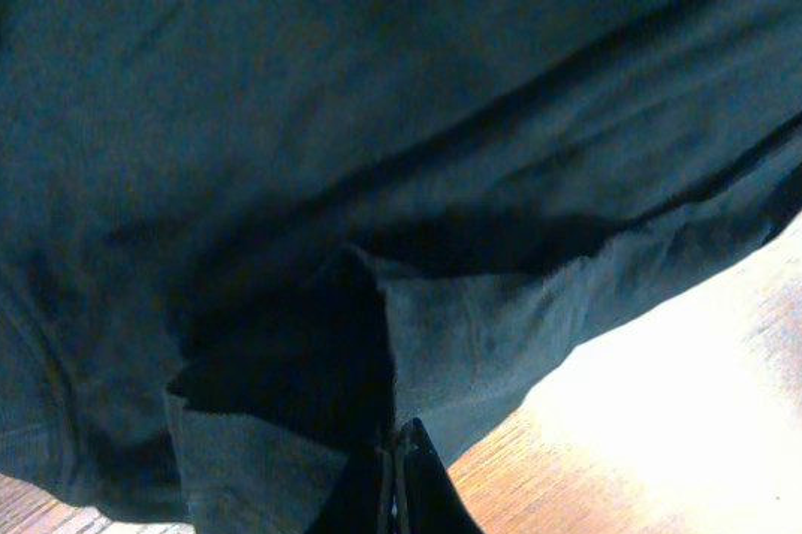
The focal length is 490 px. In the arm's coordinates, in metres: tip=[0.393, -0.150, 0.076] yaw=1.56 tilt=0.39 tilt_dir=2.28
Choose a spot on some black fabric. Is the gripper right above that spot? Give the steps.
Black fabric: at (297, 214)
Going straight down, the gripper lands at: (331, 328)
Gap right in the image ≈ -0.009 m
Gap up in the image ≈ 0.037 m
Image right, in the arm's axes = (cos(yaw), sin(yaw)) = (cos(1.56), sin(1.56)) = (0.011, 1.000)
Image up, in the arm's axes = (-sin(yaw), cos(yaw)) = (-1.000, 0.011)
Move = gap right * image right + gap up * image up = -0.009 * (0.011, 1.000) + 0.037 * (-1.000, 0.011) = (-0.037, -0.009) m
New position = tip + move = (0.393, -0.150) + (-0.037, -0.009) = (0.356, -0.159) m
Length of the move = sqrt((-0.037)^2 + (-0.009)^2) = 0.038 m
Lined up (within 0.02 m)? 0.038 >= 0.02, so no
